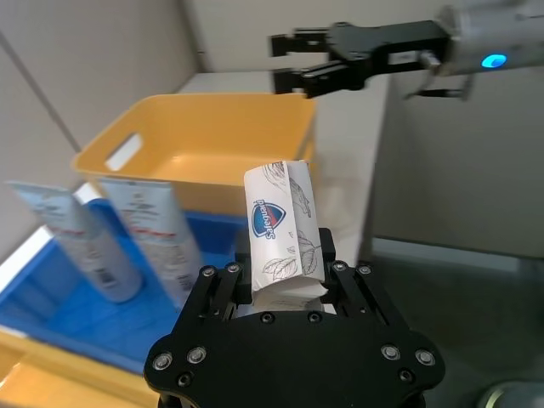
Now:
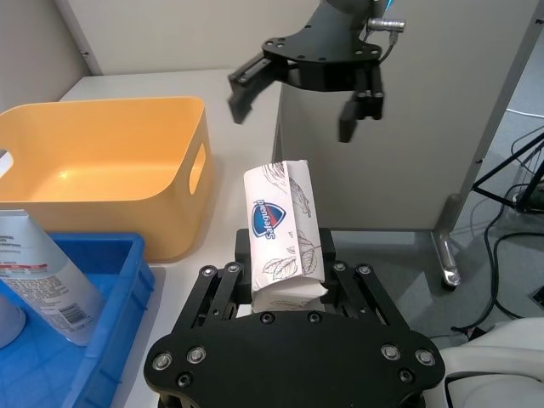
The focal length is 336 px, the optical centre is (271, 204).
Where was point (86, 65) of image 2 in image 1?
[200, 62]
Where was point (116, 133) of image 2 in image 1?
[230, 124]
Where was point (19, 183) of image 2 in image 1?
[144, 163]
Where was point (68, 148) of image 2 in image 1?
[186, 135]
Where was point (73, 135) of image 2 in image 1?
[193, 124]
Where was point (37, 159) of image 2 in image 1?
[161, 143]
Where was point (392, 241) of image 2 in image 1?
[488, 265]
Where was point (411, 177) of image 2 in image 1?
[523, 196]
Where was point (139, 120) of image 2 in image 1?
[253, 113]
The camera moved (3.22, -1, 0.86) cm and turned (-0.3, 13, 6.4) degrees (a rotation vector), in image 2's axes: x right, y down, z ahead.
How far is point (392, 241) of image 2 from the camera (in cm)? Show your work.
Same point in image 1: (488, 265)
Lens distortion: small
With the camera's turn undone = (488, 265) rotated by (0.3, -13, -6.4) degrees = (397, 239)
Parallax in x = 397 − 392 = 5 px, too small to triangulate
Depth by eye ≈ 146.6 cm
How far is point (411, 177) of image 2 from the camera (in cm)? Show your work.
Same point in image 1: (523, 196)
Lens distortion: small
With the camera's turn undone = (523, 196) rotated by (0.3, -13, -6.4) degrees = (418, 175)
Parallax in x = 418 − 411 = 7 px, too small to triangulate
Depth by eye ≈ 116.0 cm
